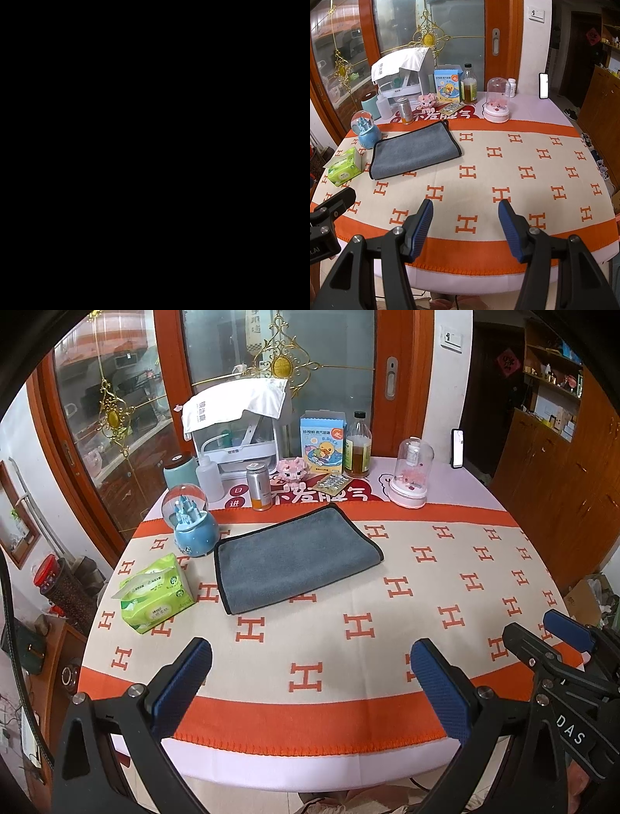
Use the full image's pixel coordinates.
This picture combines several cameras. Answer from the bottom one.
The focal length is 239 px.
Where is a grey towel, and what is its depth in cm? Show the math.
Pixel: (296, 558)
Edges: (217, 582), (363, 533)
Span in the image = sqrt((363 - 217)**2 + (582 - 533)**2) = 154 px
True span ~ 29.8 cm
Distance from the camera = focal length * true span / span in the image = 239 * 29.8 / 154 = 46.2 cm
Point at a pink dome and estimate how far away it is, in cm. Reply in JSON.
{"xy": [412, 473], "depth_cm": 51.2}
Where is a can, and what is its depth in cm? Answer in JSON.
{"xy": [259, 486], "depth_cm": 52.1}
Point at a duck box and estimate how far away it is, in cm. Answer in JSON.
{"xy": [323, 444], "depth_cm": 61.1}
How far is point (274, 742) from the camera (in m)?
0.262
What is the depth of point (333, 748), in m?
0.254
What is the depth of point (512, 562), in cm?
44.1
